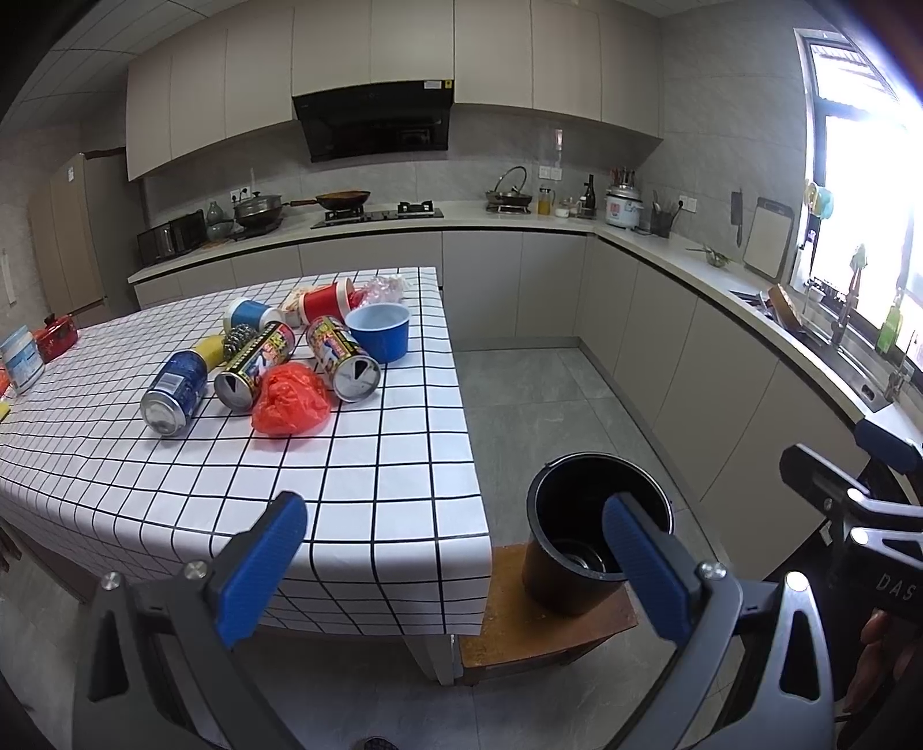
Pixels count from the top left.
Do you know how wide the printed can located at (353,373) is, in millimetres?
Looks like 45 millimetres.
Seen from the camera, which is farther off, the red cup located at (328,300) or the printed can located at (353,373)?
The red cup is further.
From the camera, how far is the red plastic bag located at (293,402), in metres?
0.302 metres.
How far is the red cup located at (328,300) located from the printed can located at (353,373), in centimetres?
Close to 19.6 centimetres.
